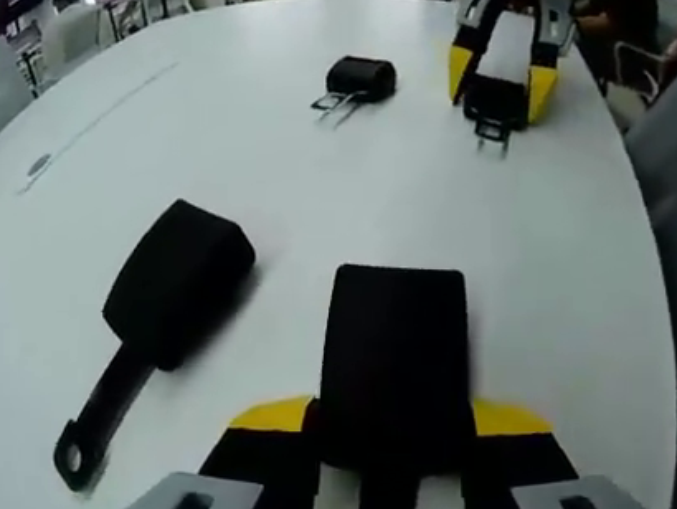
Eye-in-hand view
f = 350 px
[request] Could you estimate how far the spot at pixel (517,268) is from the camera? Answer in cm.
[reply] 15.6 cm.
[request] Could you figure out which of the spot at pixel (547,111) and the spot at pixel (593,440) is farther away?
[reply] The spot at pixel (547,111).
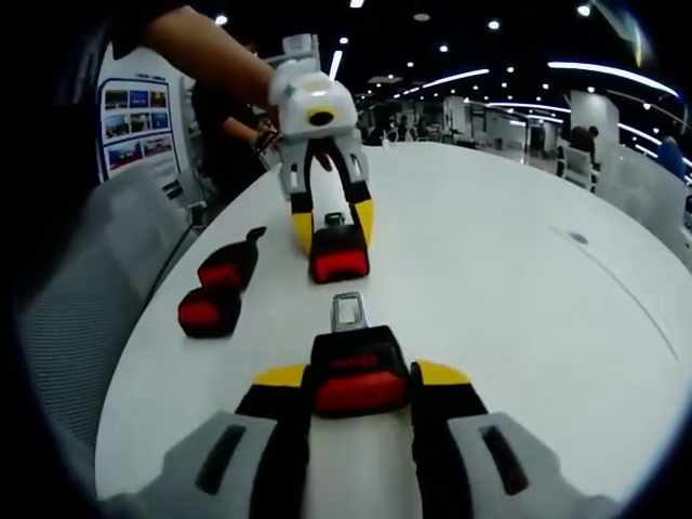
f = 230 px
[request] Could you estimate how far the spot at pixel (426,100) is from the camera? Answer in cm.
[reply] 468.5 cm.
[request] Could you figure out which of the spot at pixel (439,209) and the spot at pixel (526,137) is farther away?
[reply] The spot at pixel (526,137).
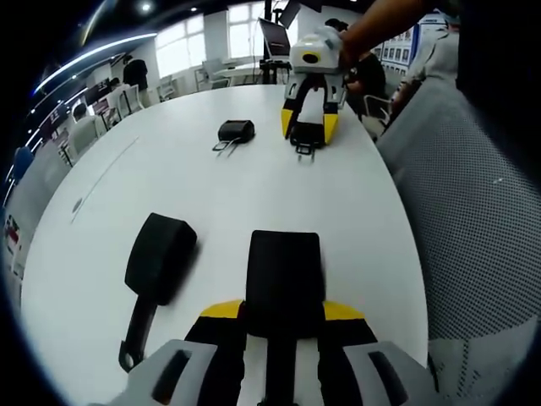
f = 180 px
[request] Could you estimate how far the spot at pixel (277,250) is from the camera? Answer in cm.
[reply] 11.6 cm.
[request] Could you figure out which of the spot at pixel (388,332) and the spot at pixel (266,194) is farther away?
[reply] The spot at pixel (266,194).
